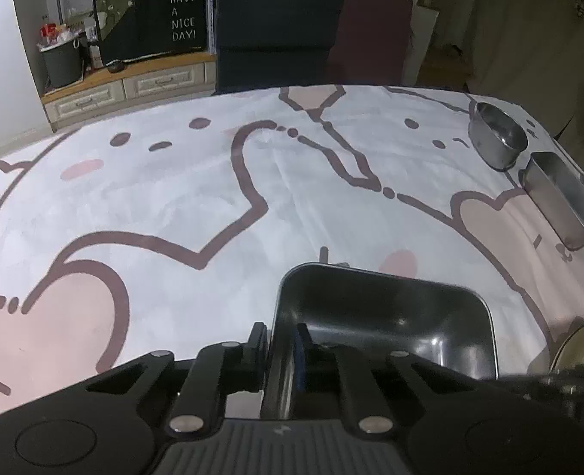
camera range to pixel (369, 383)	8 centimeters
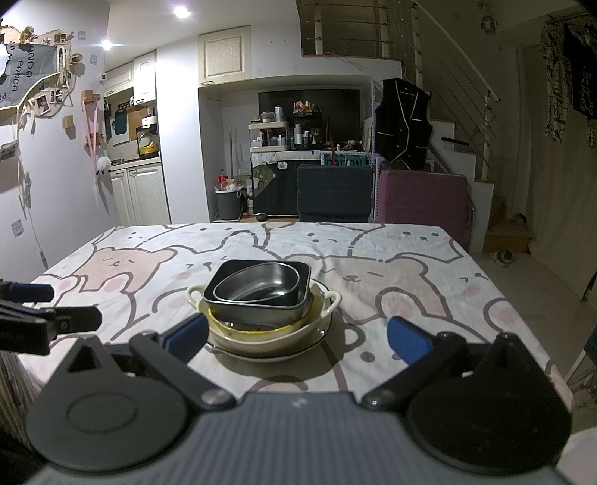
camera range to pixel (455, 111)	184 centimeters
